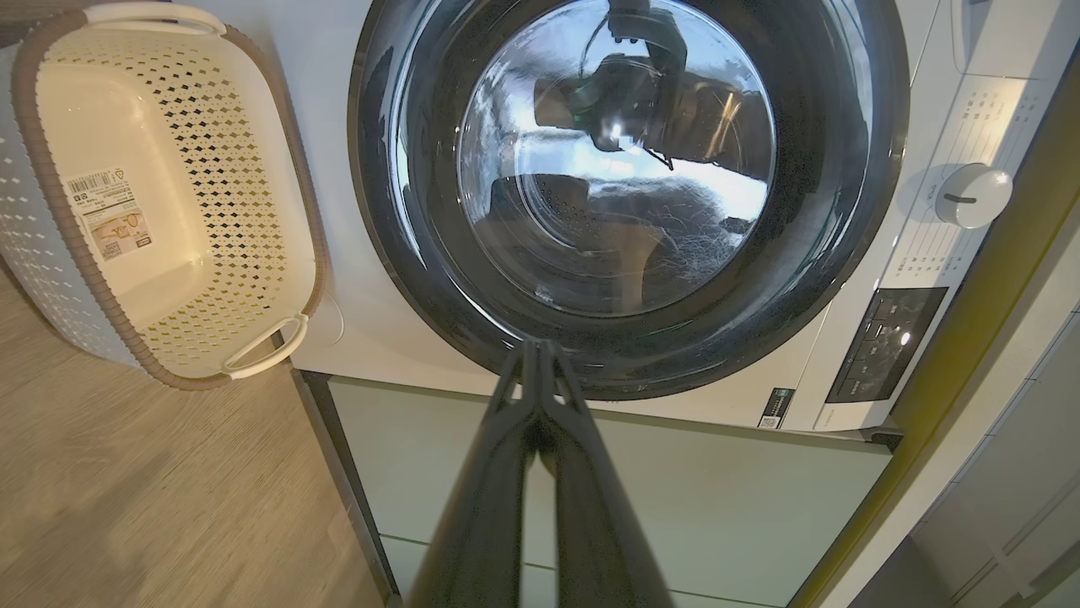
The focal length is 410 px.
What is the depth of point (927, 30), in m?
0.297
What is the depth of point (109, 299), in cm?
27.7
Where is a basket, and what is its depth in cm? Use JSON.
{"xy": [163, 246], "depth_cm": 43.4}
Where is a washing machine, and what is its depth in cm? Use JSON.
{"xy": [680, 184], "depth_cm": 39.5}
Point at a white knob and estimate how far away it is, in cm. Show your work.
Position in the image: (976, 191)
Opposite edges: (963, 227), (984, 165)
Span in the image = sqrt((984 - 963)^2 + (227 - 165)^2) = 65 px
Real span: about 5.3 cm
Depth = focal length * real span / span in the image = 410 * 5.3 / 65 = 33.4 cm
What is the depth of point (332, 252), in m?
0.499
